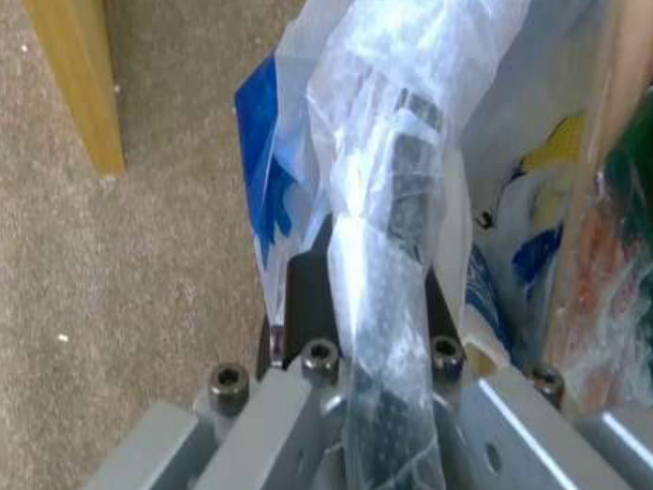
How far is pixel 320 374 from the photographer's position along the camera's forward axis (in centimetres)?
10.0

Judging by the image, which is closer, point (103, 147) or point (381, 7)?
point (381, 7)

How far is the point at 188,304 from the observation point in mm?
396

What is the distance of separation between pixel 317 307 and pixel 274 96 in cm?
6.8

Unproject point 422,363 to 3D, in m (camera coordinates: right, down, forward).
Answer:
(0.021, 0.020, 0.102)

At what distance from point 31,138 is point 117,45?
0.107 metres

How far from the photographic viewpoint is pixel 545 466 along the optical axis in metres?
0.075

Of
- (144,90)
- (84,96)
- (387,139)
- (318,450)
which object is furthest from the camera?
(144,90)

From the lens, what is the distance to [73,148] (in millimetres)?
410

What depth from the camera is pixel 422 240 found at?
116 millimetres

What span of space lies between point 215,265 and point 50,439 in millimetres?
166

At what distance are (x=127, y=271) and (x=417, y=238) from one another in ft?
1.113

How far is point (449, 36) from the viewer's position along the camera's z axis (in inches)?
4.84

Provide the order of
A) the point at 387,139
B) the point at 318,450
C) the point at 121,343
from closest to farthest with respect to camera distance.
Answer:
1. the point at 318,450
2. the point at 387,139
3. the point at 121,343

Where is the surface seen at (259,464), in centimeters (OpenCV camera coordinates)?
(-1.1, 2.7, 7.4)

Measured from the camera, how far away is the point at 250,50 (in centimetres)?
47.8

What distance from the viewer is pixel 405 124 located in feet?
0.385

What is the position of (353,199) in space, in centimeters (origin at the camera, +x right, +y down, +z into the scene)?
(0.7, -0.9, 11.8)

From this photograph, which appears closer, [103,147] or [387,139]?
[387,139]

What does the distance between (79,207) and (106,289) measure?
0.064 metres

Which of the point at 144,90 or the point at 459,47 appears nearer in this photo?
the point at 459,47

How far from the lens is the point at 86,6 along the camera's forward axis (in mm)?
333
